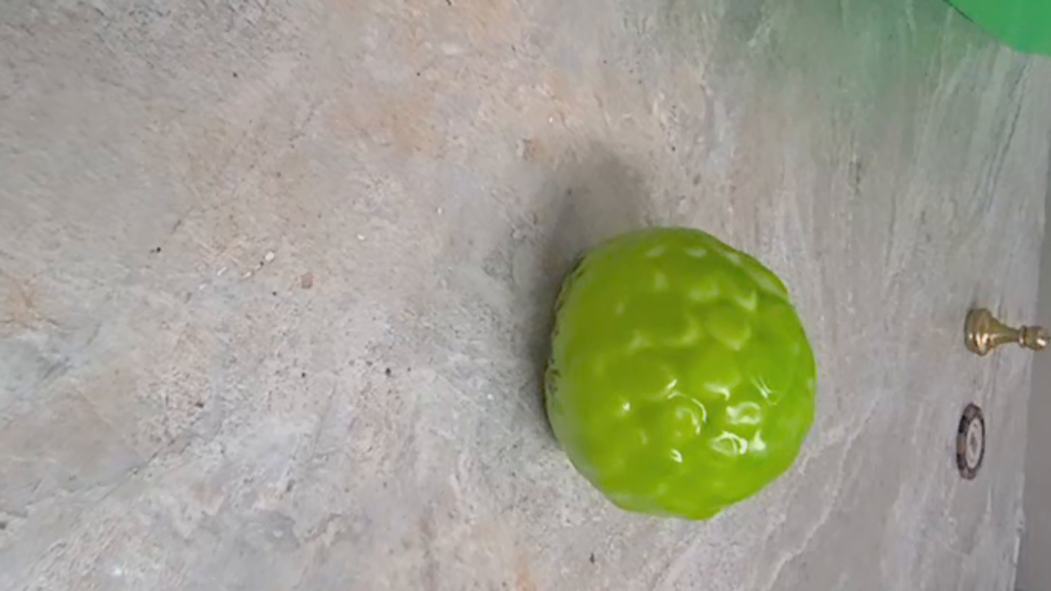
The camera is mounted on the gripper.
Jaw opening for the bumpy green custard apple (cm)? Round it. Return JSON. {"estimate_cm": 7}
